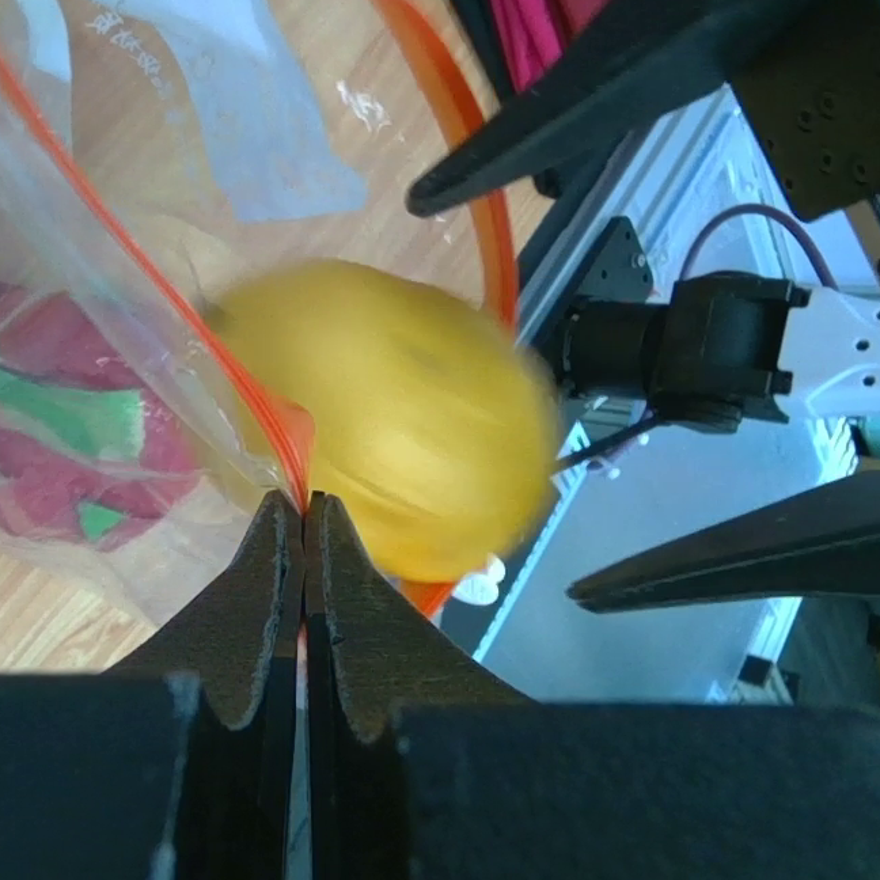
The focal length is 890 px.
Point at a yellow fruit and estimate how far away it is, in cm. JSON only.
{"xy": [427, 397], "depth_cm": 16.3}
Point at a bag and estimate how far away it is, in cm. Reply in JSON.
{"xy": [167, 128], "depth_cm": 37.5}
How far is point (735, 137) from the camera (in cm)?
72.6
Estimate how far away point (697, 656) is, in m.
0.784
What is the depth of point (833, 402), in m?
0.452
